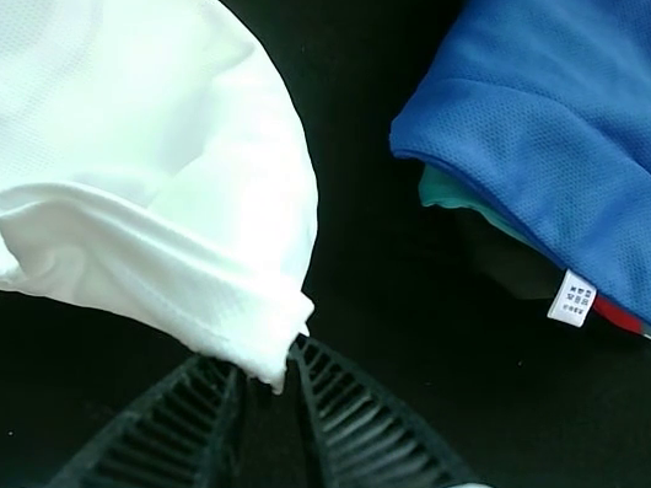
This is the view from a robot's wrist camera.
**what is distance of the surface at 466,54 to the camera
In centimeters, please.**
20 centimeters

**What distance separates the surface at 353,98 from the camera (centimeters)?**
28 centimeters

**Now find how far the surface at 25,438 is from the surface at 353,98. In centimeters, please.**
21 centimeters

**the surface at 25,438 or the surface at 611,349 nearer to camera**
The surface at 25,438

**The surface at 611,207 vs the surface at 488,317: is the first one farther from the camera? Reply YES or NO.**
NO

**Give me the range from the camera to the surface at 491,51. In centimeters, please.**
20 centimeters

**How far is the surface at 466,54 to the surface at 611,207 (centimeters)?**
7 centimeters

